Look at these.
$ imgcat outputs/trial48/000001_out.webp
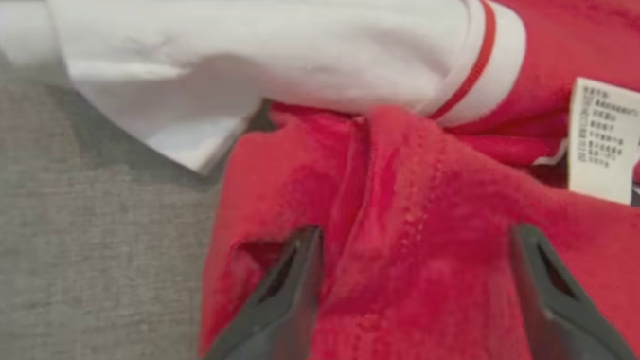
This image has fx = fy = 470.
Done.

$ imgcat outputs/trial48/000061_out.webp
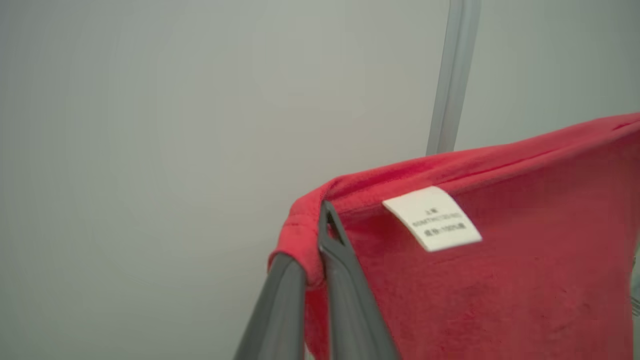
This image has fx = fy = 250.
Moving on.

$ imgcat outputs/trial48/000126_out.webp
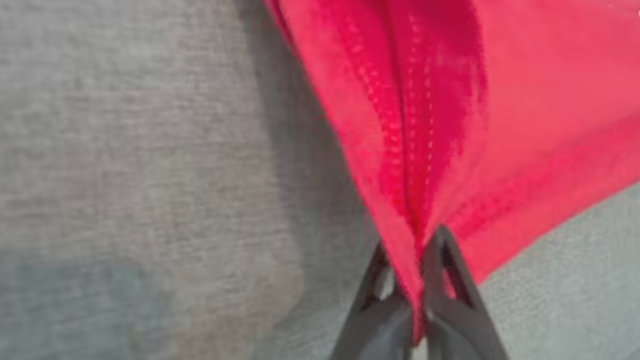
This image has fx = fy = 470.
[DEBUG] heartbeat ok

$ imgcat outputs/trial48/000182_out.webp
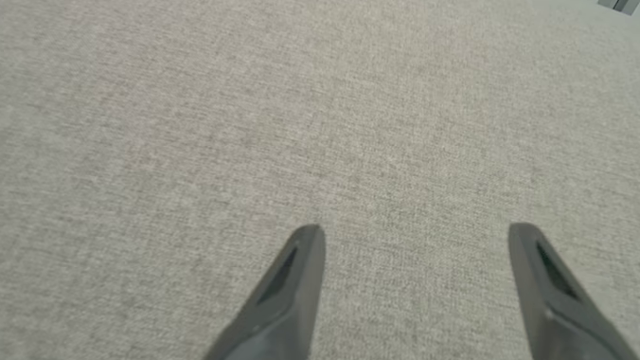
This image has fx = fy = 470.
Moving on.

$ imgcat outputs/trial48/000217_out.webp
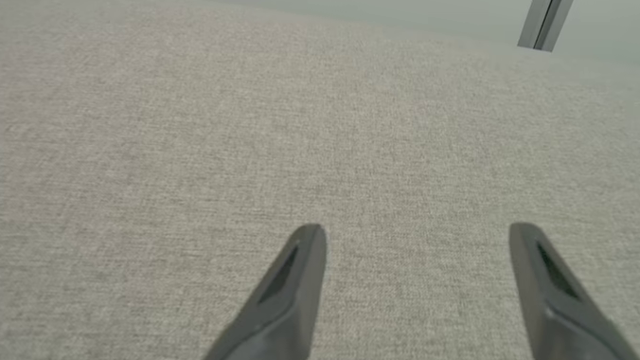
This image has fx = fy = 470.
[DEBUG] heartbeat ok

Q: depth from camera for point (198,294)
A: 161 mm.
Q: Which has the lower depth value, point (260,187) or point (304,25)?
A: Point (260,187).
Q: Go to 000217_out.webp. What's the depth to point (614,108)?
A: 269 mm.
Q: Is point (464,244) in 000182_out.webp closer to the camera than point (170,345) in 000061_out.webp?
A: Yes.
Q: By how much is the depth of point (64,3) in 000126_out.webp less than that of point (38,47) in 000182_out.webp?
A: 102 mm.
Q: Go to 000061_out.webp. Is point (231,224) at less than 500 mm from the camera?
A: Yes.
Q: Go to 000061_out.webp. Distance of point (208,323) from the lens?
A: 377 mm.
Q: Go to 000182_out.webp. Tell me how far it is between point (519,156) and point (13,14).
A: 211 mm.
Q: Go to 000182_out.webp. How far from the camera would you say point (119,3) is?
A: 220 mm.
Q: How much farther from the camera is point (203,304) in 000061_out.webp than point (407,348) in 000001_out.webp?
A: 273 mm.
